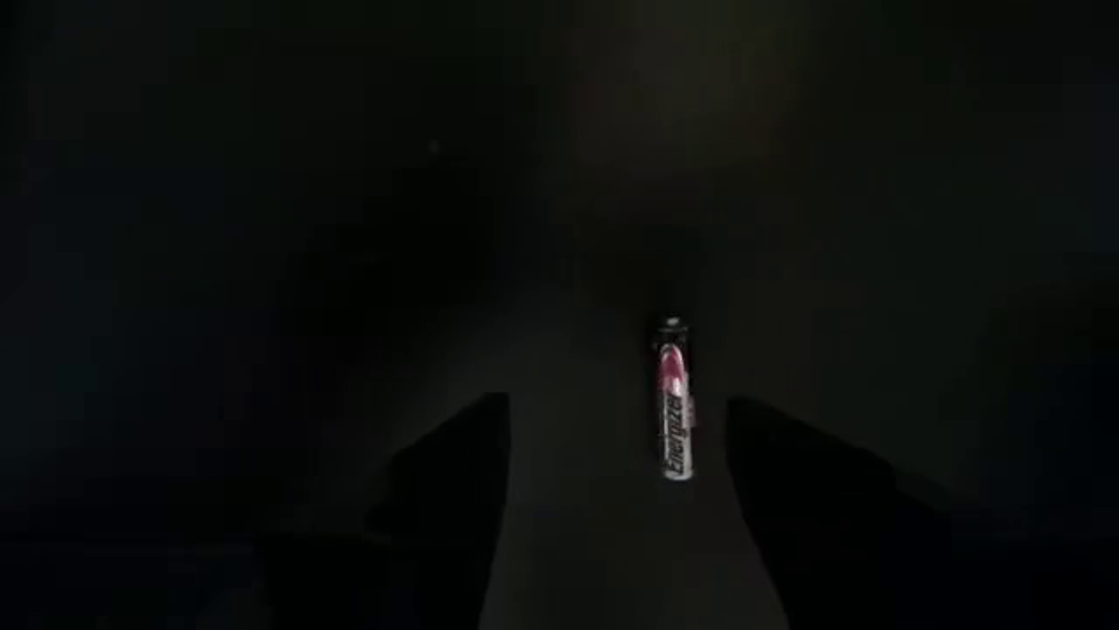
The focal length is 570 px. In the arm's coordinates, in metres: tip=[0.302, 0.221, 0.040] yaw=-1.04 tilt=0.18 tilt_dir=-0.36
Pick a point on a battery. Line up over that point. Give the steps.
Battery: at (674, 403)
Going straight down, the gripper lands at: (585, 364)
Error right in the picture ≈ 0.023 m
Error up in the picture ≈ -0.010 m
Picture right, in the arm's axes = (cos(yaw), sin(yaw)) = (cos(-1.04), sin(-1.04)) = (0.506, -0.862)
Picture up, in the arm's axes = (-sin(yaw), cos(yaw)) = (0.862, 0.506)
Move = error right · picture right + error up · picture up = 0.023 · (0.506, -0.862) + (-0.010) · (0.862, 0.506) = (0.003, -0.025) m
New position = tip + move = (0.302, 0.221) + (0.003, -0.025) = (0.305, 0.196) m
Length of the move = √(0.003² + (-0.025)²) = 0.025 m
Already lined up (within 0.02 m)? 0.025 ≥ 0.02, so no
